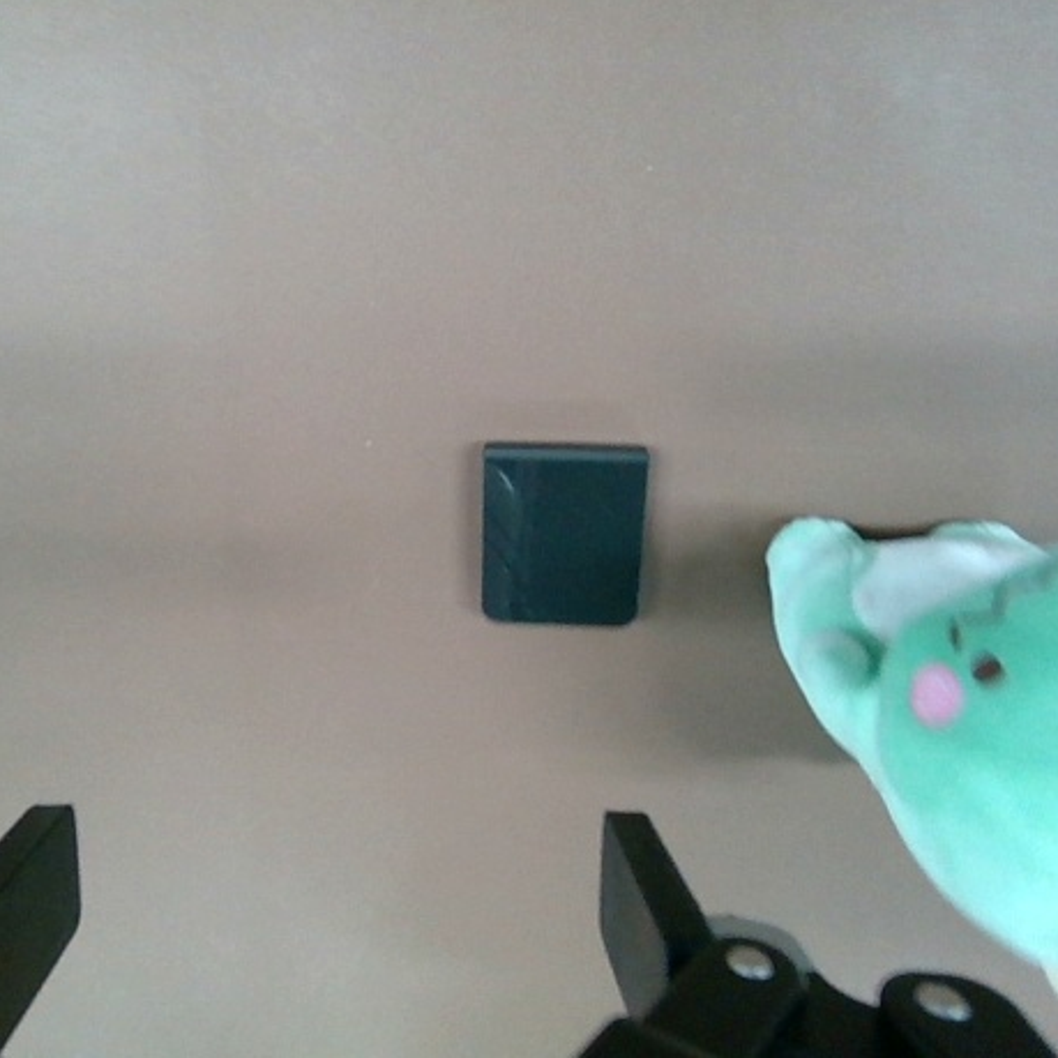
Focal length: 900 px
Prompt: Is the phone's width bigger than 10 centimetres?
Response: no

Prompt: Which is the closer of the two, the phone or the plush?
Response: That would be the plush.

